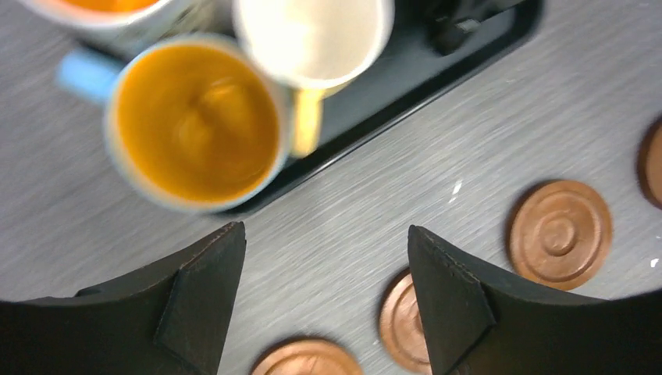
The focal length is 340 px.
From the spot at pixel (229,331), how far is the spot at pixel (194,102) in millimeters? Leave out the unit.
195

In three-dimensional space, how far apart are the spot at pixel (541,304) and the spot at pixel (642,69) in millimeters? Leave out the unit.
408

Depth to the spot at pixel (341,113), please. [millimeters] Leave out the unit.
287

